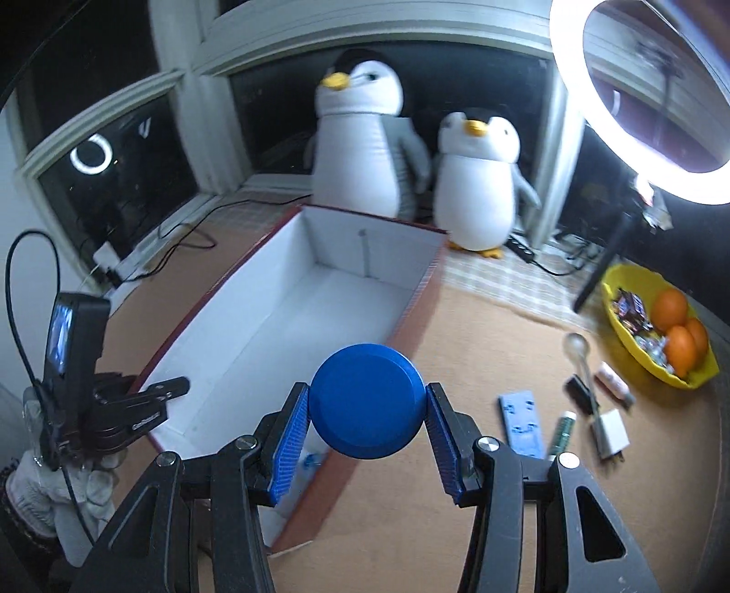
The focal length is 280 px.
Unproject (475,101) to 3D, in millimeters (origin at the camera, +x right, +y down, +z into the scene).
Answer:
(166, -331, 312)

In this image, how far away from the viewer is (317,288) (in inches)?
14.67

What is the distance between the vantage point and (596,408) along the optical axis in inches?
8.47

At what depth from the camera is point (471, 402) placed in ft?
0.864

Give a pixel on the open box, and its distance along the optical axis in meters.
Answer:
(256,329), 0.331 meters

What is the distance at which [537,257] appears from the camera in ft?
1.275

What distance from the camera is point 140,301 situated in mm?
403

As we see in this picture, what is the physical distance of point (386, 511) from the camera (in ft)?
0.675

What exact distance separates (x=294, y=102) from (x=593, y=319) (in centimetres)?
65.4

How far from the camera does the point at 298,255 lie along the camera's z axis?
361 millimetres

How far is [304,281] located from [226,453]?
330 mm

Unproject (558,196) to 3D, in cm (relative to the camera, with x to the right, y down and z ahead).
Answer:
(29.1, -18.2, 32.4)

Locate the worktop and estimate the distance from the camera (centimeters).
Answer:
[479,329], 31.6 centimeters

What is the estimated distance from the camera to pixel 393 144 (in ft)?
1.106

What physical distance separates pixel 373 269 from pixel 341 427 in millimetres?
277

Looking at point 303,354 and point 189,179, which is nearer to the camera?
point 303,354

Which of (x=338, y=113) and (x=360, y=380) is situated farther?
(x=338, y=113)

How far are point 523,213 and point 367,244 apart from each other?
0.291m

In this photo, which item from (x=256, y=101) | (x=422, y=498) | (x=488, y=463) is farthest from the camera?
(x=256, y=101)
